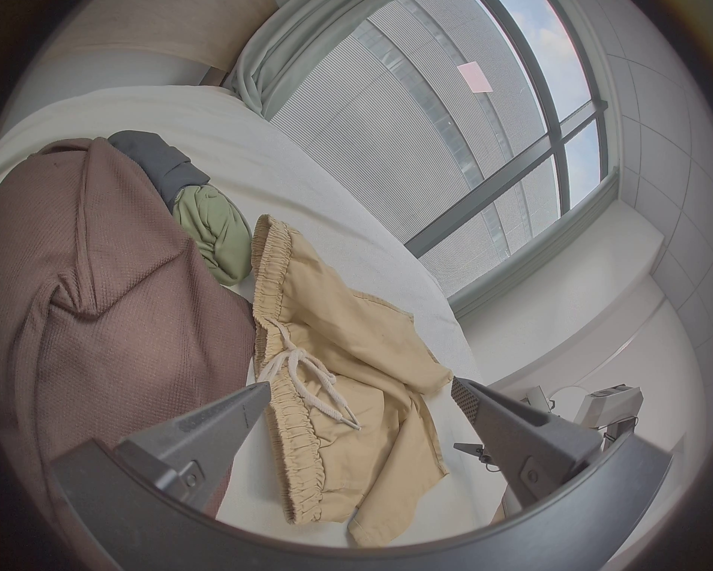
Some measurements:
Figure out whether the spot at pixel 432,236 or the spot at pixel 219,182 is nearer the camera.
=> the spot at pixel 219,182
How far is the spot at pixel 461,157 from where the picture was taken?
=> 106.4 cm
Compute the norm of the vector from the spot at pixel 219,182 to the spot at pixel 461,157.
=> 141.6 cm
Can you tell how far the spot at pixel 269,117 is from the camera?
=> 73.0 cm
Tell me how far it is between the spot at pixel 269,117 and the spot at pixel 398,163.
=> 78.3 cm
Which would the camera see as farther away: the spot at pixel 470,397 or the spot at pixel 398,163?
=> the spot at pixel 398,163
please estimate depth for the spot at pixel 294,128
=> 83.9 cm
